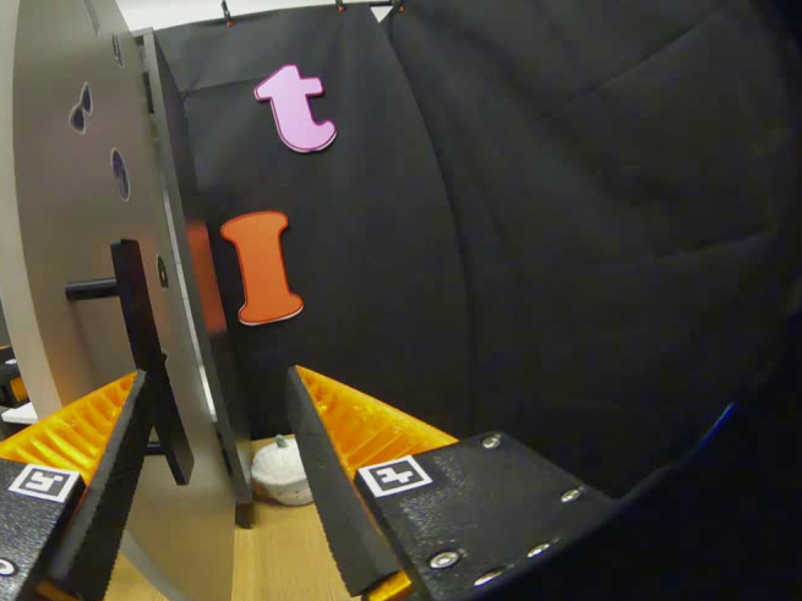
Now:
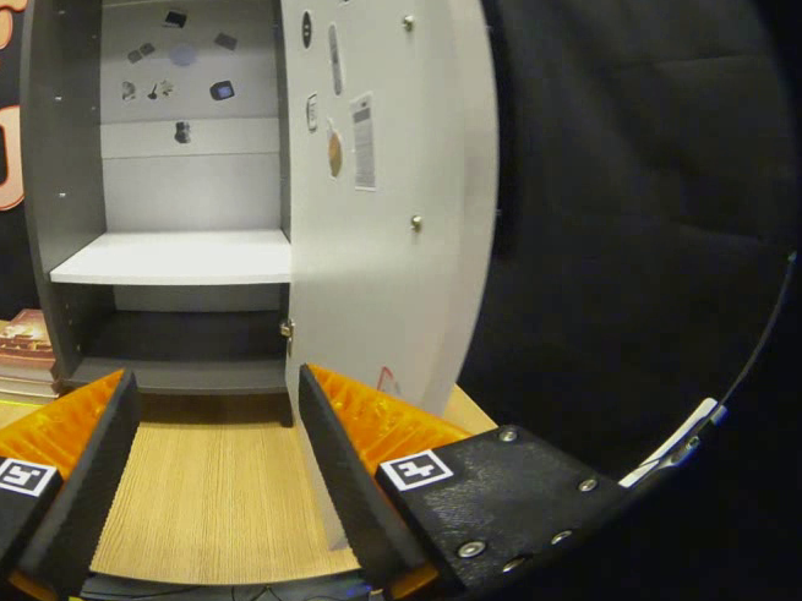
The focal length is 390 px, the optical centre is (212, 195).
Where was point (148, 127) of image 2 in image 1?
hidden
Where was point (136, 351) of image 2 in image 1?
hidden
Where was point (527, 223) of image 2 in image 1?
[502, 294]
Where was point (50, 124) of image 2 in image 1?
out of view
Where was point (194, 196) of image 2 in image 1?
hidden
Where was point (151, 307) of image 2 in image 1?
hidden
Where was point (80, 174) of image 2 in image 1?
hidden
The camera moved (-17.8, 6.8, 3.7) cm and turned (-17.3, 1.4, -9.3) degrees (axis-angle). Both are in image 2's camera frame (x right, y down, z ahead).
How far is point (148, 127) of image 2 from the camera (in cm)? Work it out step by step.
Same point in image 1: hidden, so can't triangulate
Depth ≈ 75.9 cm
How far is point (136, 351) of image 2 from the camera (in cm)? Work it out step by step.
Same point in image 1: hidden, so can't triangulate
Depth ≈ 61.4 cm
